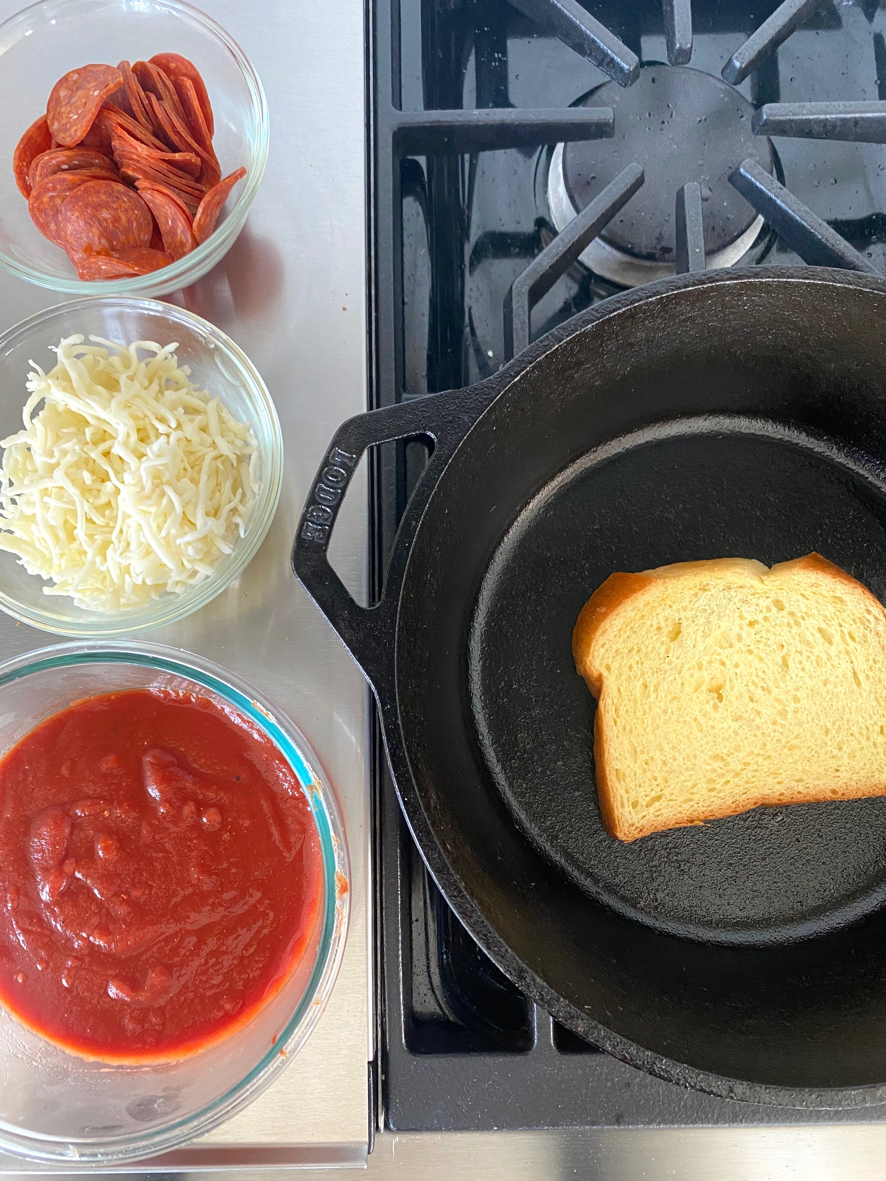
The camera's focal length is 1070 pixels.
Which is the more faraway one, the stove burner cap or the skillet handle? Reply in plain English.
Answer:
Of the pair the stove burner cap and the skillet handle, the one farther out is the stove burner cap.
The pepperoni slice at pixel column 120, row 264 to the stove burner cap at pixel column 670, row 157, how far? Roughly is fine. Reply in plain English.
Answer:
The stove burner cap at pixel column 670, row 157 lies at a distance from the pepperoni slice at pixel column 120, row 264 of about 23 cm.
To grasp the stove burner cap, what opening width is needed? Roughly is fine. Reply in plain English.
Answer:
The stove burner cap is approximately 9 cm in width.
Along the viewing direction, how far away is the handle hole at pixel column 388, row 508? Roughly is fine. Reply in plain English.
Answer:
From the viewpoint of this photo, the handle hole at pixel column 388, row 508 is 43 cm away.
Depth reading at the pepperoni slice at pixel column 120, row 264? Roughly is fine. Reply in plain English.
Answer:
The pepperoni slice at pixel column 120, row 264 has a depth from the camera of 41 cm.
